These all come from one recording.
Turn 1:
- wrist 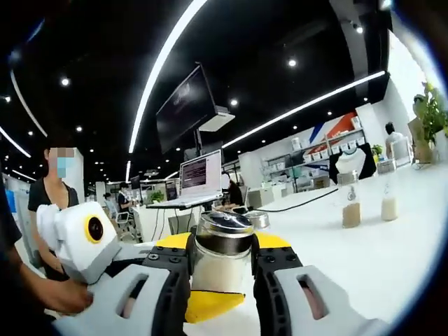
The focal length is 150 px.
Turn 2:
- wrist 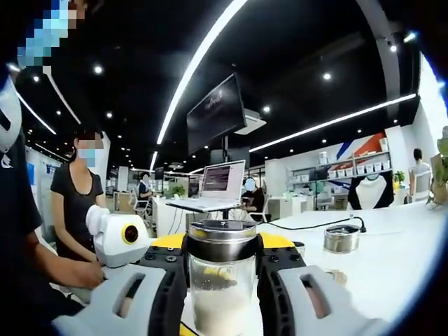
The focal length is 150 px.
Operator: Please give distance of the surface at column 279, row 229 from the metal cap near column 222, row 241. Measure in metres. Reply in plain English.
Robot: I get 0.63m.
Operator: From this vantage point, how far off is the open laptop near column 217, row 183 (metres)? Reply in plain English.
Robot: Around 0.90m.
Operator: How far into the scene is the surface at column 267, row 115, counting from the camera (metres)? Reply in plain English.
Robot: It's about 3.62m away.
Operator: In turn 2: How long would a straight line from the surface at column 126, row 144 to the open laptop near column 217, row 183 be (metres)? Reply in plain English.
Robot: Around 5.80m.
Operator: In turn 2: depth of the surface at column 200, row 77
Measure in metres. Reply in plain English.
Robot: That's 2.49m.
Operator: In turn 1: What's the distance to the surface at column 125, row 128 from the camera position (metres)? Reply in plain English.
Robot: The surface at column 125, row 128 sits about 3.34m away.
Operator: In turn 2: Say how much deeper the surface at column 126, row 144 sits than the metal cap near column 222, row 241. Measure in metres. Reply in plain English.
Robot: 5.01m farther.
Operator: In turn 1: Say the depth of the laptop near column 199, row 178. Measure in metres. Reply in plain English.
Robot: I'd estimate 0.84m.
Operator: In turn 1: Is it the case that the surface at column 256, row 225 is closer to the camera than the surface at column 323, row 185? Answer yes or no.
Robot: Yes
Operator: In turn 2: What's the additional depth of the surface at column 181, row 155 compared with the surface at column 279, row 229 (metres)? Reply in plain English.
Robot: My estimate is 5.25m.
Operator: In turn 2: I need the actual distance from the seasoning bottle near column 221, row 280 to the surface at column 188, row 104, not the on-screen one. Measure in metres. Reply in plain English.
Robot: Estimated: 3.69m.
